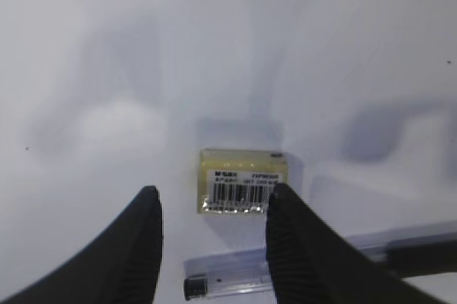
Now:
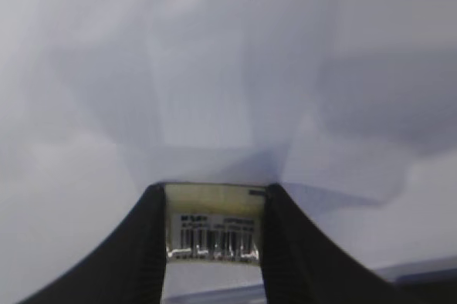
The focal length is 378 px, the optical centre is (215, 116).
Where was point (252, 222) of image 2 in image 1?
[276, 177]
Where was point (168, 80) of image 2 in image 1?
[208, 62]
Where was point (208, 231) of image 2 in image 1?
[238, 185]
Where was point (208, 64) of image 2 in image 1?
[240, 49]
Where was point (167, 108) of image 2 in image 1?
[206, 85]
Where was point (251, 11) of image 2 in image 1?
[275, 8]
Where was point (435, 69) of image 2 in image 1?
[417, 55]
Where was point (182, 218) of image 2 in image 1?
[215, 174]
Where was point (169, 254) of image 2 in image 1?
[203, 205]
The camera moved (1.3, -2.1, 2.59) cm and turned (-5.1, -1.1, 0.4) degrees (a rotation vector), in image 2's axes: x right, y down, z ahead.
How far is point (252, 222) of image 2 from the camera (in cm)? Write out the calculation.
Match in image 1: (276, 177)
Lens distortion: small
Corrected for the turn = (276, 177) rotated by (5.1, 1.1, -0.4) degrees = (283, 143)
Parallax in y = 143 - 222 = -79 px
Pixels from centre = 143 - 116 = 27 px
Depth = (focal length × move down - pixels from centre × move ahead) / parallax = (378 × (-2.1) - 27 × 2.59) / (-79) = (-793.8 - 69.93) / (-79) = -863.73 / (-79) = 10.9 cm
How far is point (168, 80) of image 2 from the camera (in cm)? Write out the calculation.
Match in image 1: (208, 62)
Lens distortion: small
Corrected for the turn = (208, 62) rotated by (5.1, 1.1, -0.4) degrees = (215, 27)
Parallax in y = 27 - 80 = -53 px
Pixels from centre = 27 - 116 = -89 px
Depth = (focal length × move down - pixels from centre × move ahead) / parallax = (378 × (-2.1) - (-89) × 2.59) / (-53) = (-793.8 - (-230.51)) / (-53) = -563.29 / (-53) = 10.6 cm
